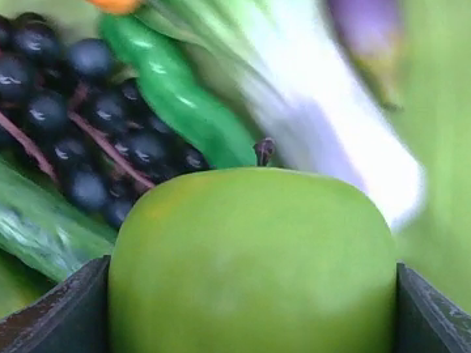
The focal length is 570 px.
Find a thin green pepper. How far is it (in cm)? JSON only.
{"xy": [199, 118], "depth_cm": 23.3}
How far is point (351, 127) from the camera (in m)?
0.231
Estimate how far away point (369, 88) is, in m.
0.265
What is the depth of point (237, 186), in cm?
12.0
